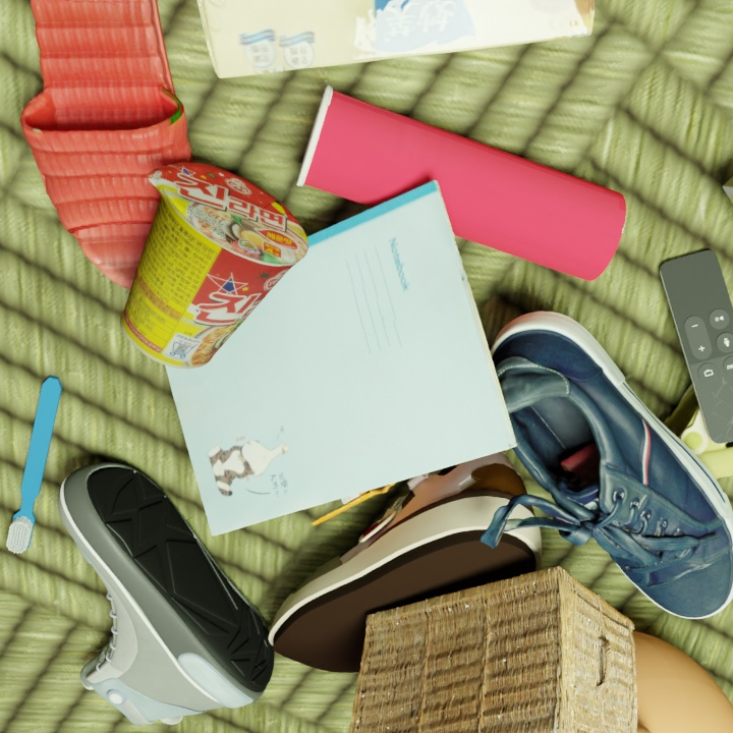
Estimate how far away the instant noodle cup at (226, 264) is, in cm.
62.3
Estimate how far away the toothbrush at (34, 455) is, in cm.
74.9
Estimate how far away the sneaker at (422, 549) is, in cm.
78.2
